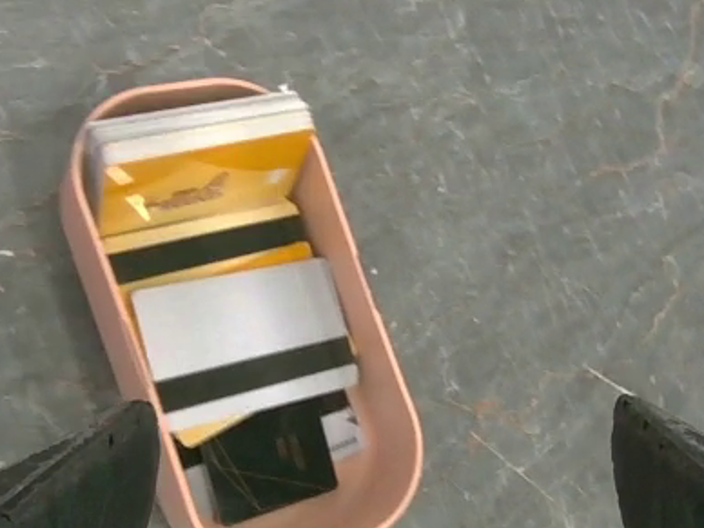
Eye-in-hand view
Input: Estimate the extra distance from the camera to the surface at column 645, row 347 compared with the surface at column 117, row 327. Reply in plain English.
Output: Subtracting the depth of the surface at column 117, row 327 from that of the surface at column 645, row 347 gives 7.0 inches.
Input: How far back from the lens is the surface at column 537, row 311? Reply in plain English.
Output: The camera depth at the surface at column 537, row 311 is 16.6 inches.
Input: Give me the range from the camera to the surface at column 283, row 209. Reply in plain English.
Output: The camera sees the surface at column 283, row 209 at a depth of 13.5 inches.
Input: Which lies at the greater depth: the surface at column 681, row 445 or the surface at column 430, row 409? Reply in plain English.
Output: Of the surface at column 681, row 445 and the surface at column 430, row 409, the one farther from the camera is the surface at column 430, row 409.
Input: From the surface at column 283, row 209, how far is the surface at column 117, row 327? Reply in plain English.
Output: As the crow flies, the surface at column 283, row 209 to the surface at column 117, row 327 is 3.7 inches.
Input: Camera-to-surface at column 472, row 135 range? Reply in plain English.
Output: The distance from the camera to the surface at column 472, row 135 is 17.0 inches.
Input: Could you tell me how far apart the surface at column 430, row 409 and the surface at column 645, row 347 really are? Reply in plain English.
Output: The vector from the surface at column 430, row 409 to the surface at column 645, row 347 has a length of 6.3 inches.
